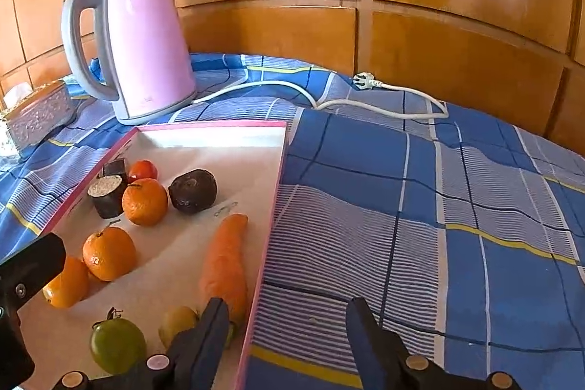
Question: How far should the jaws open to grab the dark round fruit near (193, 192)? Give it in centimeters. Roughly is fine. Just the number.
Answer: 4

Question: The tray near (242, 152) and the green fruit near (117, 344): which is further from the camera?
Answer: tray

Question: depth check: the orange near (109, 249) vs the red tomato near (145, 168), which is farther
Answer: red tomato

